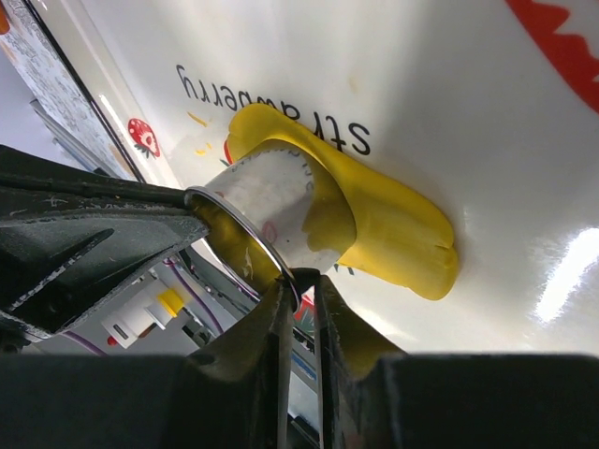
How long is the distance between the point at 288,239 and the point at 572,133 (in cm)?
8.2

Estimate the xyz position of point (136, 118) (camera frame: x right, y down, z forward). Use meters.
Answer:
(-0.110, -0.071, 0.274)

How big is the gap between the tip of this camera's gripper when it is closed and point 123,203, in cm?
7.2

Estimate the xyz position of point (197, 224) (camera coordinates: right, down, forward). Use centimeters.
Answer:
(-3.9, 0.0, 15.7)

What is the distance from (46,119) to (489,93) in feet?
2.287

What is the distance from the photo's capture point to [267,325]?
9.2cm

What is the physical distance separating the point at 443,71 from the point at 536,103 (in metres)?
0.020

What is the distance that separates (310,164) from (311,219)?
0.020 meters

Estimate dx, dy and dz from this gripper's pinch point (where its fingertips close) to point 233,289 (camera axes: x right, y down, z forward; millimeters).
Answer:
(-68, 46, 261)

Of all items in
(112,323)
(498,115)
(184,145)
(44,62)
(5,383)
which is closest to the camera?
(5,383)

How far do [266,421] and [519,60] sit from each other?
0.078 m

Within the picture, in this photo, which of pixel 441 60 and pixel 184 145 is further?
pixel 184 145

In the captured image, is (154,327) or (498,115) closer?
(498,115)

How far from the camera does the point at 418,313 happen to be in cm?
16.2

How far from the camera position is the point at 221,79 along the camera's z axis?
0.158 m

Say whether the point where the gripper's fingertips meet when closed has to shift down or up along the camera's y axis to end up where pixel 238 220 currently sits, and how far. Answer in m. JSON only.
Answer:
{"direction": "up", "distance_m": 0.021}

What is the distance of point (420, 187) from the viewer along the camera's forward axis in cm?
11.5

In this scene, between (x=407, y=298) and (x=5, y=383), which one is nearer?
(x=5, y=383)

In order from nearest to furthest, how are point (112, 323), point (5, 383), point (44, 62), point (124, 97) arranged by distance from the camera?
point (5, 383), point (124, 97), point (44, 62), point (112, 323)

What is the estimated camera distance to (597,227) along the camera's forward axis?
3.28 inches

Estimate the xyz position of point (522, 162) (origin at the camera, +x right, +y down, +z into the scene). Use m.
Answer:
(0.049, -0.014, 0.087)

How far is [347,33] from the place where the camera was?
0.099 meters

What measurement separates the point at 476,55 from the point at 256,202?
7.6 cm

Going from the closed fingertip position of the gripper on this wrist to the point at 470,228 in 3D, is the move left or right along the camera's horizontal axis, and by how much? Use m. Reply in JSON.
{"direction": "right", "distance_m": 0.046}

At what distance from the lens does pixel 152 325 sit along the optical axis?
934 millimetres

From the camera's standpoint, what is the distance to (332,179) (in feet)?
0.452

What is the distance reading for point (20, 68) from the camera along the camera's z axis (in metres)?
0.504
